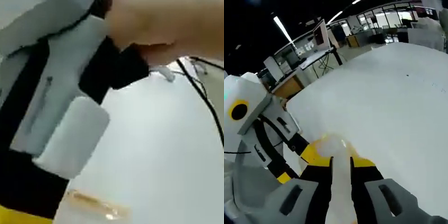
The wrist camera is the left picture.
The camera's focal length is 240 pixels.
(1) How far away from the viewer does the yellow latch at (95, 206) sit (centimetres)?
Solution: 26.6 cm
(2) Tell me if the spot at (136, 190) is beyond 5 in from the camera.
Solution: yes
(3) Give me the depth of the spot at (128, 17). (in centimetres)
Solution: 11.6 cm
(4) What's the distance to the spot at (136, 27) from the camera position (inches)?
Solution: 4.7 in
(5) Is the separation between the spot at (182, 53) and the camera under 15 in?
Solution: yes
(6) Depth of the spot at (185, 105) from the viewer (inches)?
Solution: 23.8 in
